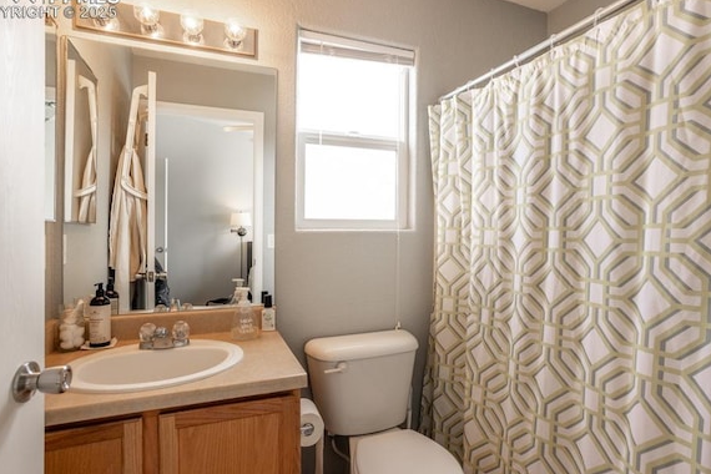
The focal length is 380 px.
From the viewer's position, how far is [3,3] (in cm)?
65

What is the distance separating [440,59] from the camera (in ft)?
6.31

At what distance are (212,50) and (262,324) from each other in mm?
1138

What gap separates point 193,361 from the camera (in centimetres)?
136

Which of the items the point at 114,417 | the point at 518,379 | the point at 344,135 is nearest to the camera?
the point at 114,417

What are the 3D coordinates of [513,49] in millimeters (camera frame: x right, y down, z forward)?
(875, -1037, 2087)

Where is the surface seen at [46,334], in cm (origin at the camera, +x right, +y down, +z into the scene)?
(-101, 32, 126)

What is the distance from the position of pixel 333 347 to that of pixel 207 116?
1.07 metres

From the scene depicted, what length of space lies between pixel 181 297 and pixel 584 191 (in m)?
1.50

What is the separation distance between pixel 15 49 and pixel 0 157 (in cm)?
21

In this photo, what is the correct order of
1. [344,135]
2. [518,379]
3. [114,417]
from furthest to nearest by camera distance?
1. [344,135]
2. [518,379]
3. [114,417]

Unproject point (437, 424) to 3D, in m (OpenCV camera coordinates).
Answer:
(0.40, 0.92, 1.84)

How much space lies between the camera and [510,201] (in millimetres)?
1440

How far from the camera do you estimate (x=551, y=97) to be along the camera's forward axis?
1.26 meters

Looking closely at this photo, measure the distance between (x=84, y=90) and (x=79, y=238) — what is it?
54cm

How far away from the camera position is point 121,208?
1.46 meters

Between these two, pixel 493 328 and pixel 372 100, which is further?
pixel 372 100

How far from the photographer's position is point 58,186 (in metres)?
1.36

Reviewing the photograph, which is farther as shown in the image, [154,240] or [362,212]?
[362,212]

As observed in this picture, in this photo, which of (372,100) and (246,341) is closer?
(246,341)

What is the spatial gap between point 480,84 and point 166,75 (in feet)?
4.67

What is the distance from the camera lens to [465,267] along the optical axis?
1.70 m

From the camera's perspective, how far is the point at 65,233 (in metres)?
1.39
